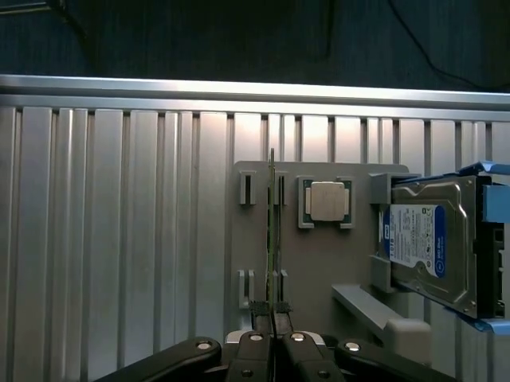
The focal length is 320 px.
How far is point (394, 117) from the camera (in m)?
0.379
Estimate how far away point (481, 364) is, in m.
0.377
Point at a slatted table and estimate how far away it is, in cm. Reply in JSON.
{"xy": [119, 239], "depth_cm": 35.3}
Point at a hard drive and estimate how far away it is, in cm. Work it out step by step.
Position in the image: (426, 243)
Endpoints: (440, 177), (442, 304)
Size in pixels = √((442 − 440)² + (304 − 177)²) = 127 px
True size ≈ 10.3 cm
Distance = focal length × true size ÷ size in pixels = 320 × 10.3 ÷ 127 = 26.0 cm
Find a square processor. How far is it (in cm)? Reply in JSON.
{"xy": [327, 200], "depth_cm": 34.8}
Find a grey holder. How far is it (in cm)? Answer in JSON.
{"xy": [319, 270], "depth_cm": 35.9}
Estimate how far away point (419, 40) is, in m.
1.304
